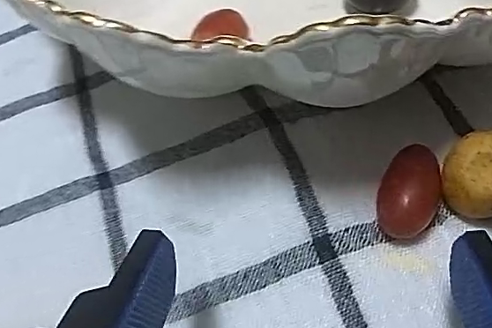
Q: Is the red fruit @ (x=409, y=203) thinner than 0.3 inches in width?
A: no
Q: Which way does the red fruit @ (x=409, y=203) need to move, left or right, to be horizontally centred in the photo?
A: left
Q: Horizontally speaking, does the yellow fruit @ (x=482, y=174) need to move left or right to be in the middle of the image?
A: left
